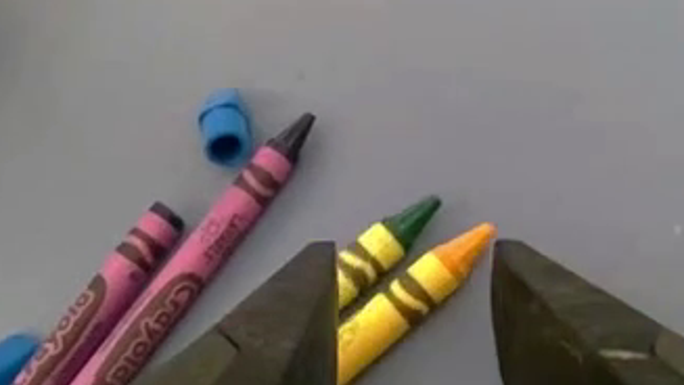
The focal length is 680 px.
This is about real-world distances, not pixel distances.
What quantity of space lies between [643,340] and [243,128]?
106 mm

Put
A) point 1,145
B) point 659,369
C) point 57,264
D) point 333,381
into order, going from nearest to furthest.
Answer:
point 659,369
point 333,381
point 57,264
point 1,145

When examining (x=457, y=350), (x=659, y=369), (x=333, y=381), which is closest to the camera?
(x=659, y=369)

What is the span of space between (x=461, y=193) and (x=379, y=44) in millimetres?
47

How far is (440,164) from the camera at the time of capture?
0.14 meters

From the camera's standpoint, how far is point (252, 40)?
6.94 inches

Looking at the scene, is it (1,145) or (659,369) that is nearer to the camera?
(659,369)

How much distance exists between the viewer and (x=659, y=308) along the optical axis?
4.62 inches

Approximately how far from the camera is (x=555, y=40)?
0.493 ft

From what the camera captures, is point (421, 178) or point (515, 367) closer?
point (515, 367)

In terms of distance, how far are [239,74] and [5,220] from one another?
0.224ft

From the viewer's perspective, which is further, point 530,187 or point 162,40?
point 162,40

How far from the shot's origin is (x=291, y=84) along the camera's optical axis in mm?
165

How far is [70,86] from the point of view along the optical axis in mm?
187

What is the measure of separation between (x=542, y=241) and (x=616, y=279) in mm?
15

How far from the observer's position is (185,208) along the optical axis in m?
0.16

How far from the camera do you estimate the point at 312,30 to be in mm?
173

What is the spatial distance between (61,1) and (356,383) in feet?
0.50

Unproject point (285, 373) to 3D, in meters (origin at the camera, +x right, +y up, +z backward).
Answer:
(-0.005, -0.017, -0.064)

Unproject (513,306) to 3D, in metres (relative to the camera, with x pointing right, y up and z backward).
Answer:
(0.024, -0.016, -0.097)

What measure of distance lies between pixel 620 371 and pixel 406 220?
70 mm

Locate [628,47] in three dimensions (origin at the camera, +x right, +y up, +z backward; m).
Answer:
(0.062, 0.032, -0.144)

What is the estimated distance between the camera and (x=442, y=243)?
0.13 m
